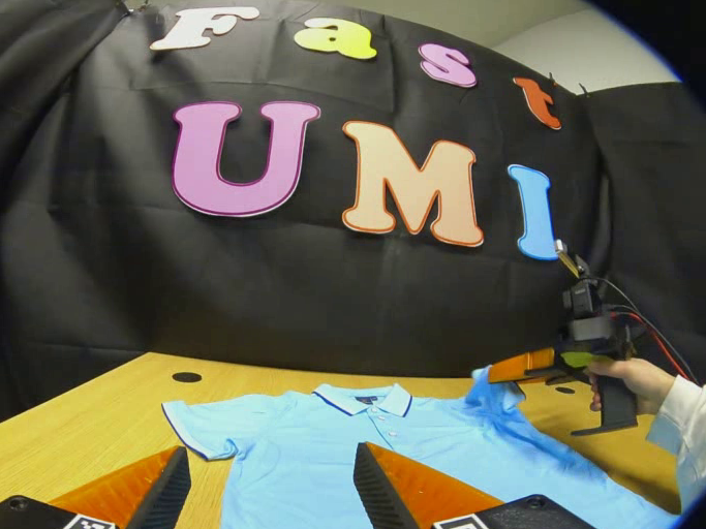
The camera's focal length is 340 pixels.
> What's the distance to the point at (139, 134) from the camera position (cm)? Just the number.
58.9
> Is the gap between the camera and the point at (65, 184) smaller than 20 cm?
no
> How far from the camera would you say the point at (448, 386) is (cm)? Just the number.
64.7
> How far from the point at (302, 190) is the point at (245, 459) (cm)? Just the number.
56.3
> Compute the depth of the point at (245, 459) in camera coordinates. [cm] Just the number.
25.7
> Please report the distance between the lens and the point at (286, 345). [cm] Just the number.
64.0
> Distance of the point at (302, 190) from the lens (cm)? Just the number.
66.4
